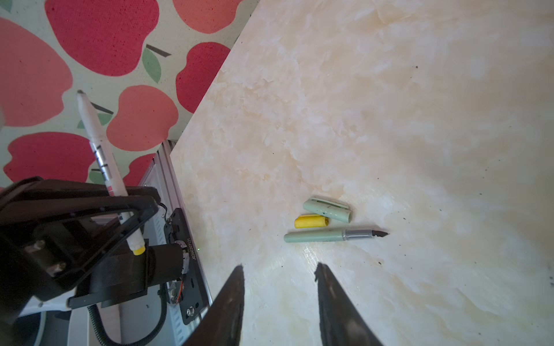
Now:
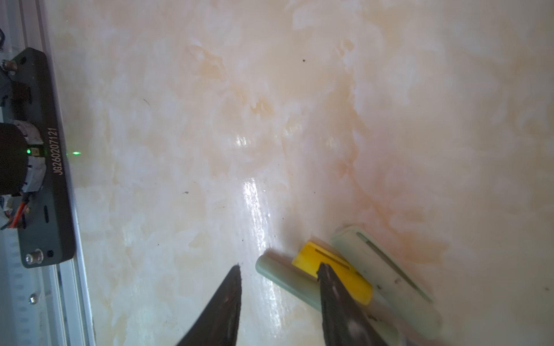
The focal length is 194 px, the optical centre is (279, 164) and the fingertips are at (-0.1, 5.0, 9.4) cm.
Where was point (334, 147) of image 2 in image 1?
[294, 175]
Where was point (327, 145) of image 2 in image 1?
[291, 175]
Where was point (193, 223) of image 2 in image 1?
[256, 242]
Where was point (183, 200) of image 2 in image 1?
[250, 234]
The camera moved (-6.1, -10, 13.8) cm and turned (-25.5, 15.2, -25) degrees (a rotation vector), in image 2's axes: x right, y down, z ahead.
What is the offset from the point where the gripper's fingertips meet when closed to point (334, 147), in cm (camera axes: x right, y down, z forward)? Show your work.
In image 1: (294, 175)
Lens distortion: small
Without the rotation = (294, 175) rotated by (25.5, -15.2, 25) degrees = (256, 81)
Disparity in x = 256 - 334 = -78 px
Pixels from centre = 256 - 279 = -23 px
Depth = (focal length · move right - pixels from centre · move ahead) / disparity = (194 · (-6.1) - (-23) · 13.8) / (-78) = (-1183.4 - (-317.4)) / (-78) = -866 / (-78) = 11.1 cm
Right of the camera = (x - centre x) · depth / focal length = (334 - 279) · 11.1 / 194 = 3.1 cm
Down from the camera = (y - centre y) · depth / focal length = (147 - 164) · 11.1 / 194 = -1.0 cm
From the fingertips = (right, down, depth) - fingertips = (3.1, -1.0, 11.1) - (-0.1, 5.0, 9.4) = (3.2, -6.0, 1.7) cm
Between the fingers? no
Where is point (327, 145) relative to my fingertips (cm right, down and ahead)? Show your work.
In image 1: (291, 175)
Lens distortion: small
Without the rotation = (291, 175) rotated by (25.5, -15.2, 25) degrees = (253, 79)
Disparity in x = 253 - 327 = -74 px
Pixels from centre = 253 - 279 = -26 px
Depth = (focal length · move right - pixels from centre · move ahead) / disparity = (194 · (-6.1) - (-26) · 13.8) / (-74) = (-1183.4 - (-358.8)) / (-74) = -824.6 / (-74) = 11.1 cm
Right of the camera = (x - centre x) · depth / focal length = (327 - 279) · 11.1 / 194 = 2.7 cm
Down from the camera = (y - centre y) · depth / focal length = (145 - 164) · 11.1 / 194 = -1.1 cm
From the fingertips = (right, down, depth) - fingertips = (2.7, -1.1, 11.1) - (-0.1, 5.0, 9.4) = (2.8, -6.1, 1.7) cm
Between the fingers? no
